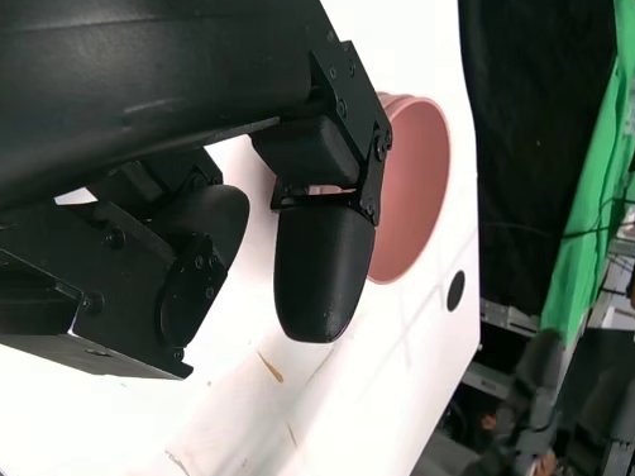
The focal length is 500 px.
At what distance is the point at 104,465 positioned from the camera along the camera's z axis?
28.2 centimetres

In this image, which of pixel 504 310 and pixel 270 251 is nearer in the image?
pixel 270 251

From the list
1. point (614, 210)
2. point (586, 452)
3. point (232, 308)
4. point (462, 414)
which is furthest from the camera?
point (462, 414)

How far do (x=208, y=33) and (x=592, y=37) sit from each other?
2.814 ft

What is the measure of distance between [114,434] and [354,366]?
270mm

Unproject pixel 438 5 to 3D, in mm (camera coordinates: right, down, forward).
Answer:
(117, -225, 479)

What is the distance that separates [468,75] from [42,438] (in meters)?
0.856

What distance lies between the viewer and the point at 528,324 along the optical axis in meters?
1.148

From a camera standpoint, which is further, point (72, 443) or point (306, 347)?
point (306, 347)

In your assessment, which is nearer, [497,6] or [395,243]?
[395,243]

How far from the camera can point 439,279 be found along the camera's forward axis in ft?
2.105

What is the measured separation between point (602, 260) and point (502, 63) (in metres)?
0.607

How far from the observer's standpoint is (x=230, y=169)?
30.4cm

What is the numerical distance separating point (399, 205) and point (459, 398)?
4.809 feet

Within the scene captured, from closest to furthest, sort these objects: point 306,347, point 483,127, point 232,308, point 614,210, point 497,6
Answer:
point 232,308
point 306,347
point 497,6
point 483,127
point 614,210

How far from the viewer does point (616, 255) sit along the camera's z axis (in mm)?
1363

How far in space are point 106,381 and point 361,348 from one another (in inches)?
11.38

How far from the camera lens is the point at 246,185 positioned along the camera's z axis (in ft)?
1.048

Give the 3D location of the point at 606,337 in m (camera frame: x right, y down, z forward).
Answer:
(0.839, 0.288, 1.443)

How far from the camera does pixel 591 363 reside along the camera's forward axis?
1.413 m

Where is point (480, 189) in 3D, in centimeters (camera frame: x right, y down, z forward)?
(33.0, -9.9, 101.3)

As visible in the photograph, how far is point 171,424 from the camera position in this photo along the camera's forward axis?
1.041 ft

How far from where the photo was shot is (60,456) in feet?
0.847
